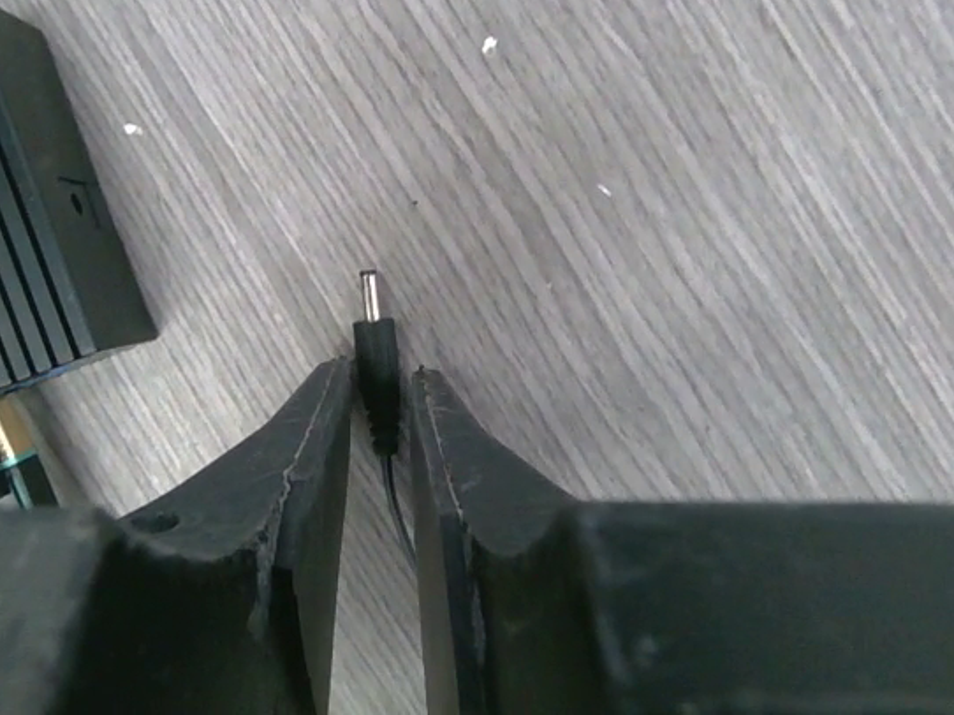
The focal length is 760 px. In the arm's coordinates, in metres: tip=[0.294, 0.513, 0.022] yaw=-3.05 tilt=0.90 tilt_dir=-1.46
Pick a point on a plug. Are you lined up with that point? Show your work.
Plug: pixel (372, 331)
Where the gripper would land if it went straight down: (371, 381)
Gap right in the image ≈ 0.001 m
Gap up in the image ≈ 0.010 m
Image right, in the arm's axes = (cos(yaw), sin(yaw)) = (cos(-3.05), sin(-3.05)) = (-0.996, -0.091)
Image up, in the arm's axes = (-sin(yaw), cos(yaw)) = (0.091, -0.996)
Move = gap right × image right + gap up × image up = 0.001 × (-0.996, -0.091) + 0.010 × (0.091, -0.996) = (0.000, -0.010) m
Target = tip + move = (0.294, 0.513) + (0.000, -0.010) = (0.294, 0.503) m
Distance to move = √(0.000² + (-0.010)²) = 0.010 m
Lined up (within 0.02 m)? 0.010 < 0.02, so yes
